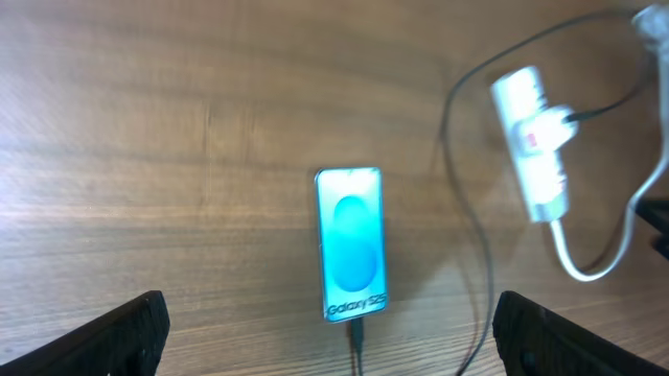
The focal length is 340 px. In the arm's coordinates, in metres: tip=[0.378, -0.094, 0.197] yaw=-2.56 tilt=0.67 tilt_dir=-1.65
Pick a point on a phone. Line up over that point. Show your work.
Phone: pixel (347, 186)
Going straight down, the gripper lands at: (223, 239)
Gap right in the image ≈ 0.115 m
Gap up in the image ≈ 0.049 m
Image right, in the arm's axes = (cos(yaw), sin(yaw)) = (cos(-2.56), sin(-2.56)) = (-0.836, -0.549)
Image up, in the arm's axes = (-sin(yaw), cos(yaw)) = (0.549, -0.836)
Move = gap right × image right + gap up × image up = 0.115 × (-0.836, -0.549) + 0.049 × (0.549, -0.836) = (-0.069, -0.104) m
Target = tip + move = (0.378, -0.094) + (-0.069, -0.104) = (0.309, -0.198) m
Distance to move = √((-0.069)² + (-0.104)²) = 0.125 m
Lined up to begin with (within 0.02 m)? 0.125 ≥ 0.02, so no
